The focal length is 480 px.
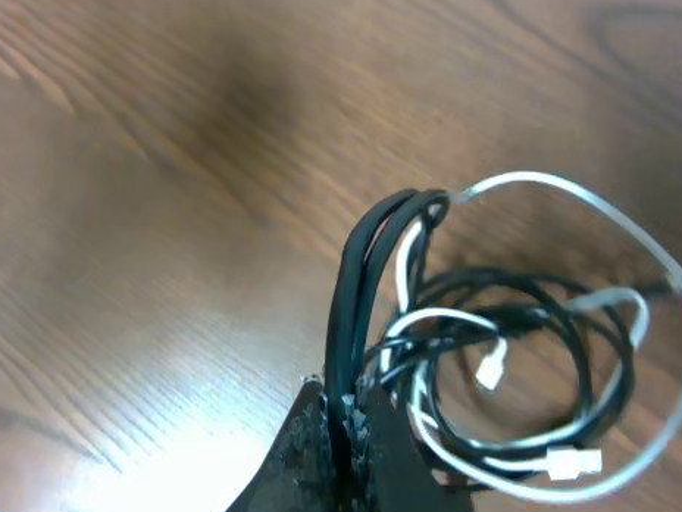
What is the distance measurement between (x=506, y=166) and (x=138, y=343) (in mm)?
273

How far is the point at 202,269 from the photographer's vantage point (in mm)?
324

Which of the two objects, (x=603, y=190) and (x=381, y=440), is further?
(x=603, y=190)

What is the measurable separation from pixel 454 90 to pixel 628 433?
0.802 feet

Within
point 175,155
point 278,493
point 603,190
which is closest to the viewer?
point 278,493

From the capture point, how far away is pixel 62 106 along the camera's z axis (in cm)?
36.0

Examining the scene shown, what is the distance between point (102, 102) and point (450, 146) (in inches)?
10.31

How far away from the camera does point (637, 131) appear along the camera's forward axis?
319 millimetres

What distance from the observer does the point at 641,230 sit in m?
0.30

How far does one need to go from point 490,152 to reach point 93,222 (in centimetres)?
28.3

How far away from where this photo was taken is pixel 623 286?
299mm

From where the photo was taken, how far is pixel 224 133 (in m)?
0.34

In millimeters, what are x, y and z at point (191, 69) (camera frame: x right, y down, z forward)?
(-113, -141, 358)

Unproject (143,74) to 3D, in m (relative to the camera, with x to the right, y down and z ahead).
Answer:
(-0.151, -0.139, 0.360)

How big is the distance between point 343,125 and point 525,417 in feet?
0.73

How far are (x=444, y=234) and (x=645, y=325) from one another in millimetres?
134

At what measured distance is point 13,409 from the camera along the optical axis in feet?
1.03

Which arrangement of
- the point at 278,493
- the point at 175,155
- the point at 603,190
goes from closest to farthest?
the point at 278,493
the point at 603,190
the point at 175,155

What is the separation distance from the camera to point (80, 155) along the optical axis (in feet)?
1.15

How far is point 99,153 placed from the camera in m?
0.35

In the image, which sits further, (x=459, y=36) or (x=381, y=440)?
(x=459, y=36)

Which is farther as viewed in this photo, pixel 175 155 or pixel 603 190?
pixel 175 155

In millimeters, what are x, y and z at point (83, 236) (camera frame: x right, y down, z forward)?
(-184, -14, 336)
